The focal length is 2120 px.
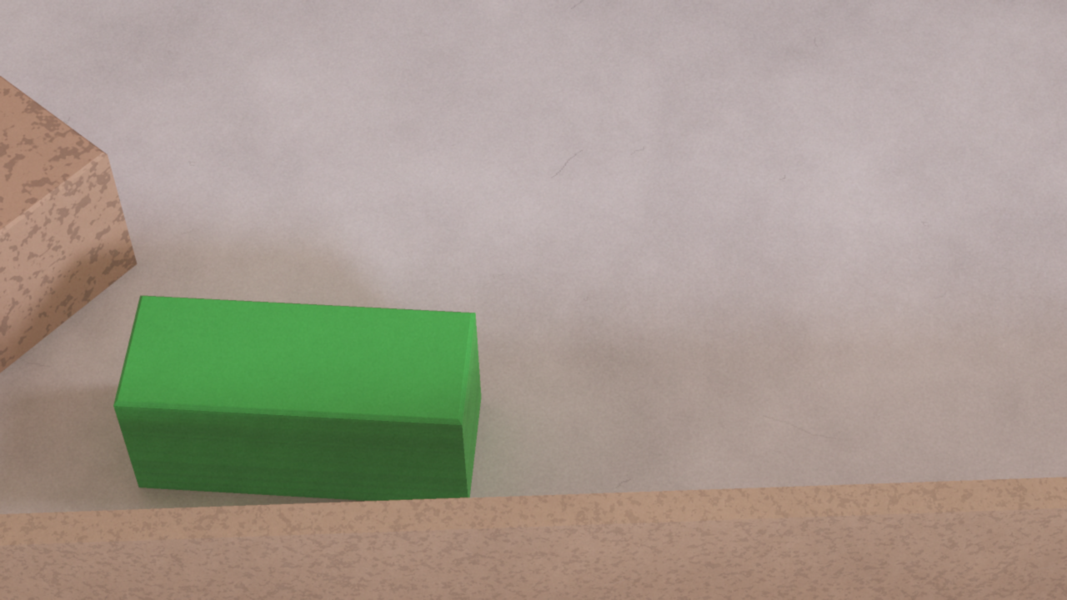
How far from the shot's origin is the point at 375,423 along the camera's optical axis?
503 millimetres

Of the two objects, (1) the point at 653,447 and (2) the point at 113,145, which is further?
(2) the point at 113,145

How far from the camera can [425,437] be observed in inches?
19.90

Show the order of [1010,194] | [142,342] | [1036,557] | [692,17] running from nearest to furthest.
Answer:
[1036,557] → [142,342] → [1010,194] → [692,17]

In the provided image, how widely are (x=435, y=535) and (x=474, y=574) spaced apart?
0.02 meters

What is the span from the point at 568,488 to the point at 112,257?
5.49 inches

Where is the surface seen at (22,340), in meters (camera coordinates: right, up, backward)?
(-0.134, -0.011, -0.557)

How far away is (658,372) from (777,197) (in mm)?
69

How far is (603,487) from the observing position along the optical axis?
0.53m

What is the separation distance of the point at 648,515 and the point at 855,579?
5.3cm

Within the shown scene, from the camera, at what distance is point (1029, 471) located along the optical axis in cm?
53.3

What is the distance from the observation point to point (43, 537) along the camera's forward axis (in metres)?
0.44

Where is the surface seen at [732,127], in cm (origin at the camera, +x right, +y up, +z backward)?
(5.7, 4.9, -60.6)

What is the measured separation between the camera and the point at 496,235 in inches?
22.96

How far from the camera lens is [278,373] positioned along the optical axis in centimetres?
50.9

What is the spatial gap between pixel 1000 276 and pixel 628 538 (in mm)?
175

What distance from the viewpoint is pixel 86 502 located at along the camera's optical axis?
0.53 meters

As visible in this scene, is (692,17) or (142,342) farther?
(692,17)

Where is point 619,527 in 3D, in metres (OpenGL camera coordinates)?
(0.018, -0.047, -0.440)

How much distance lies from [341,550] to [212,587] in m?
0.03

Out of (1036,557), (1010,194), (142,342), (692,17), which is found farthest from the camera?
(692,17)

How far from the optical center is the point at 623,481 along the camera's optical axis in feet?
1.75

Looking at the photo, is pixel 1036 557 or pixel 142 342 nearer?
pixel 1036 557
